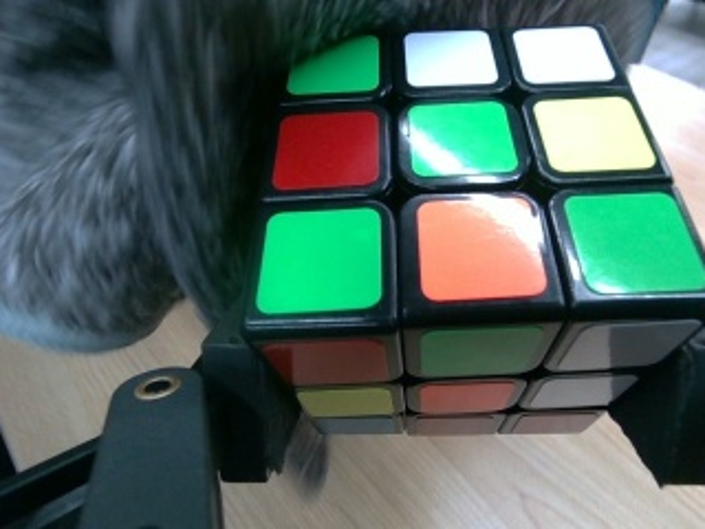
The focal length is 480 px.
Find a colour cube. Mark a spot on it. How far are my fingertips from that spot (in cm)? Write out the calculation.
Where the fingertips would meet: at (446, 292), depth ≈ 11.2 cm
Colour cube: at (483, 276), depth ≈ 6.2 cm
Ahead = object depth - fingertip depth = 6.2 - 11.2 = -5.0 cm
Right of the fingertips ≈ 0.1 cm
Down from the fingertips ≈ -0.5 cm
Distance = √(ahead² + right² + down²) = √((-5.0)² + 0.1² + (-0.5)²) = 5.0 cm
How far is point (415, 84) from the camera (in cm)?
7.9
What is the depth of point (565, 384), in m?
0.081
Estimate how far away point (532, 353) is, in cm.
6.9
